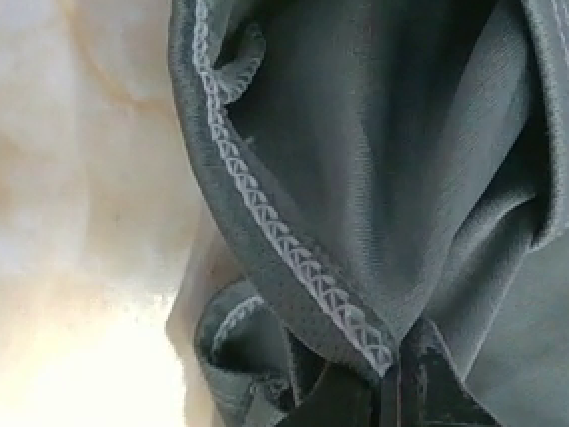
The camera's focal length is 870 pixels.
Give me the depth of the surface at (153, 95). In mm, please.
182 mm or so.
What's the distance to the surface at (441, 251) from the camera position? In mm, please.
Its depth is about 137 mm.
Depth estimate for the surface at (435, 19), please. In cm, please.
Depth: 14.9 cm.
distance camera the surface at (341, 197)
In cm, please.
Depth: 13.5 cm.
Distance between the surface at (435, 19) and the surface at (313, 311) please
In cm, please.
5.8 cm
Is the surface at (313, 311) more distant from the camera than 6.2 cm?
yes
